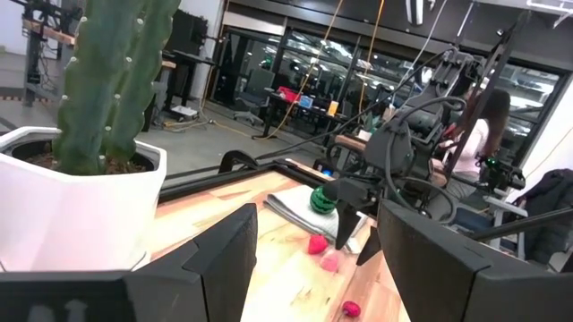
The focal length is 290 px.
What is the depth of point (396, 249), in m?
0.091
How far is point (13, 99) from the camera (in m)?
3.133
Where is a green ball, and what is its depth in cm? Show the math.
Location: (323, 207)
Endpoints: (312, 193), (331, 212)
Size in pixels = √((331 - 312)² + (212 - 193)²) = 27 px
Actual size ≈ 5.8 cm
Depth = focal length × actual size / size in pixels = 290 × 5.8 / 27 = 62.3 cm
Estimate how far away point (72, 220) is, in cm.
22.5
